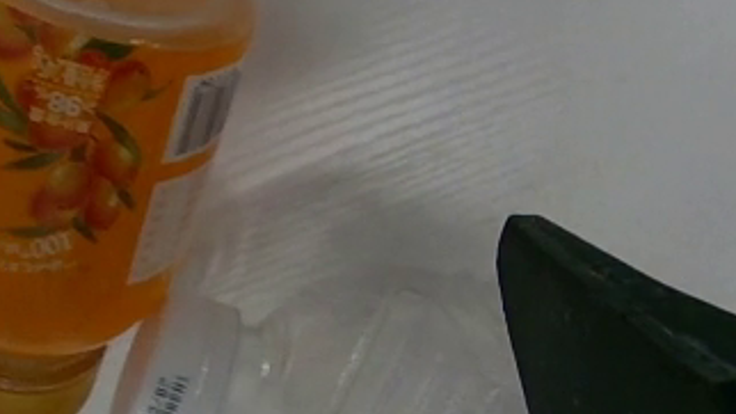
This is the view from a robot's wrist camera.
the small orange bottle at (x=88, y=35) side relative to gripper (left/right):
Left.
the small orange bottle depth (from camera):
148 millimetres.
